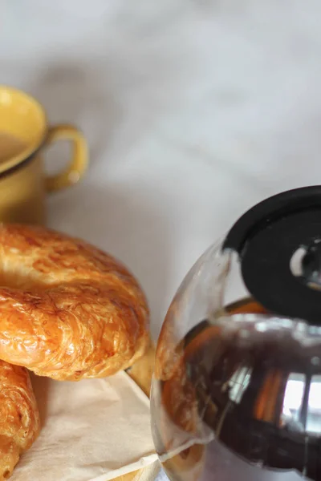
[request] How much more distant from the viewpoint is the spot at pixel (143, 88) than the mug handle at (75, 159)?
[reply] 8.8 inches
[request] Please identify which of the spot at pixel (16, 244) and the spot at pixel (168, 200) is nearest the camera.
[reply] the spot at pixel (16, 244)
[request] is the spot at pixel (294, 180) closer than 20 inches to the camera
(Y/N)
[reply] N
